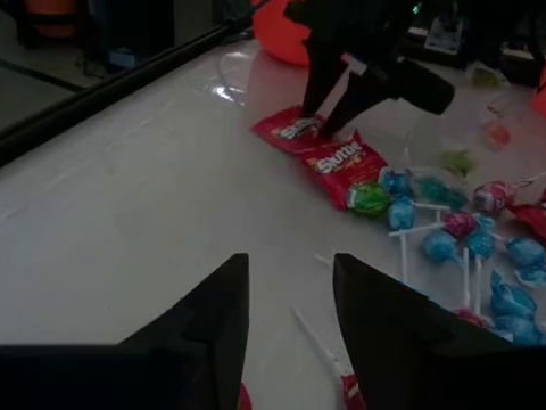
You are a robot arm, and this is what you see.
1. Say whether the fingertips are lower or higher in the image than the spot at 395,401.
In the image, the fingertips appear higher than the spot at 395,401.
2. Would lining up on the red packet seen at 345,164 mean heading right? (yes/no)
yes
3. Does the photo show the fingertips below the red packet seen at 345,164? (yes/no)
Yes.
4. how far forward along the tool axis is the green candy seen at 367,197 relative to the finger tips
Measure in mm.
177mm forward.
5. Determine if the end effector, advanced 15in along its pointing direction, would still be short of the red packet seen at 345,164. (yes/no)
no
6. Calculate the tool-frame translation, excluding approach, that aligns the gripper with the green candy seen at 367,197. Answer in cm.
To line the gripper up with the green candy seen at 367,197 in its own frame, it should move 7.3cm right and 3.5cm down.
